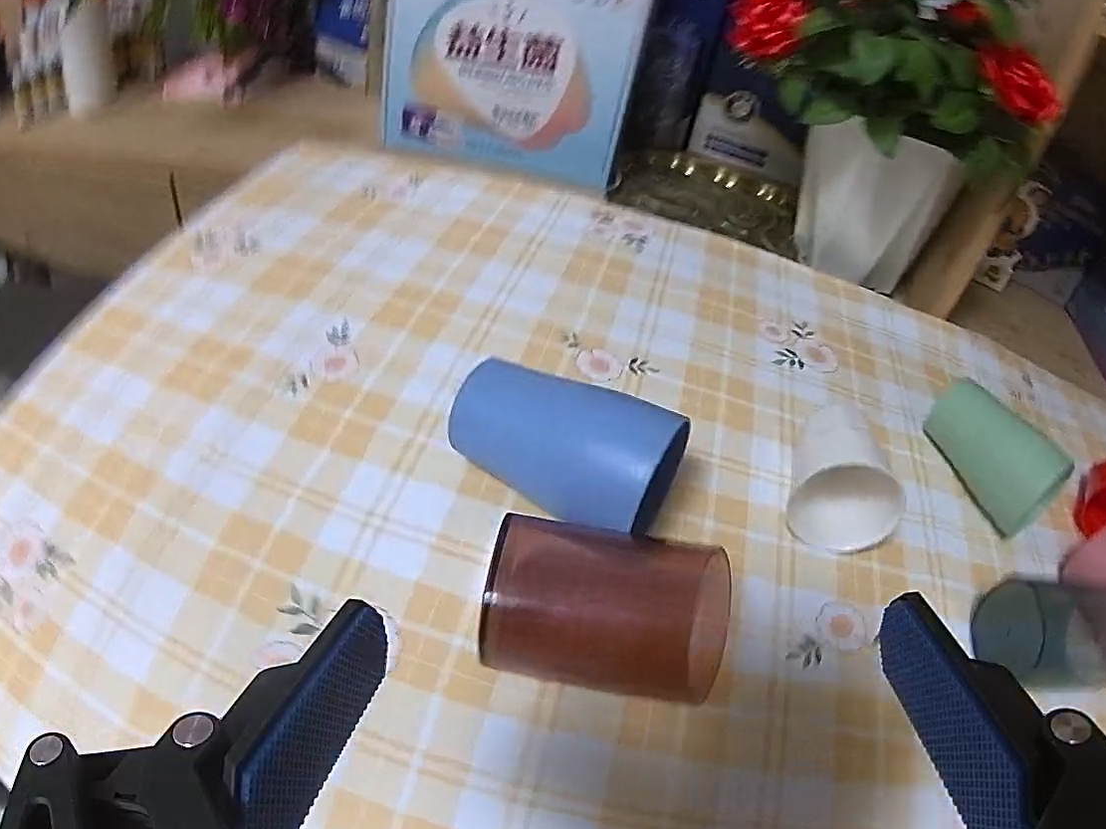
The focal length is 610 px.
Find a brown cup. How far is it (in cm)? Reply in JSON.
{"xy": [581, 605], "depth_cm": 21.6}
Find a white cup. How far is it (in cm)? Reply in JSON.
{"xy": [846, 502], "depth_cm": 31.6}
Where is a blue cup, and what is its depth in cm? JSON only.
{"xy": [592, 452], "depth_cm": 26.2}
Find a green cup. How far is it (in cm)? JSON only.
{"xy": [1012, 470], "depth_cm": 34.5}
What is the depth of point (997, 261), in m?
0.691
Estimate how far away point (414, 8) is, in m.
0.492
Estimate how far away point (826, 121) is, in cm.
43.8
